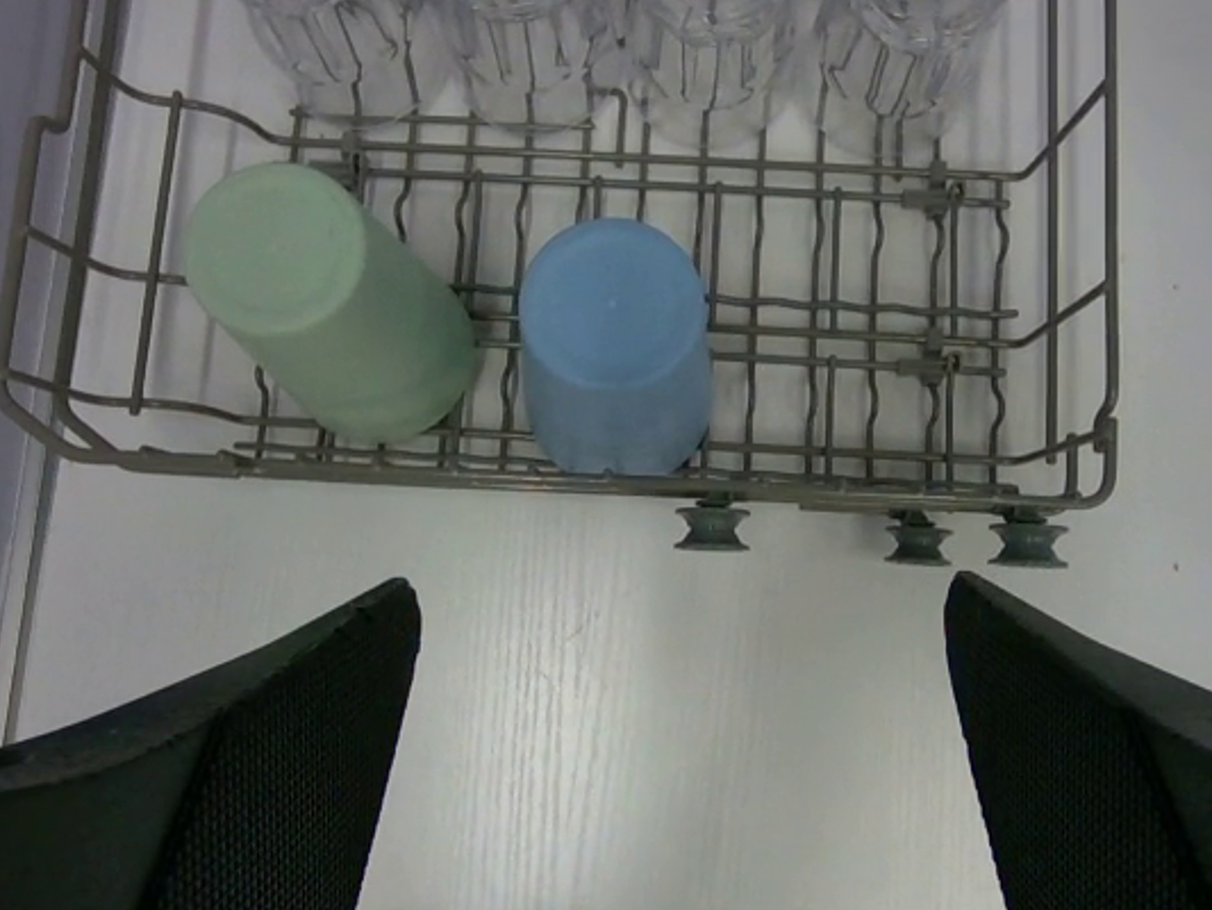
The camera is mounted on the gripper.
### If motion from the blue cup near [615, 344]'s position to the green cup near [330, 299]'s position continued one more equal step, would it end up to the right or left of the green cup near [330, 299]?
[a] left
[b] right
a

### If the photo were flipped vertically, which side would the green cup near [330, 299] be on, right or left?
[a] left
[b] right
a

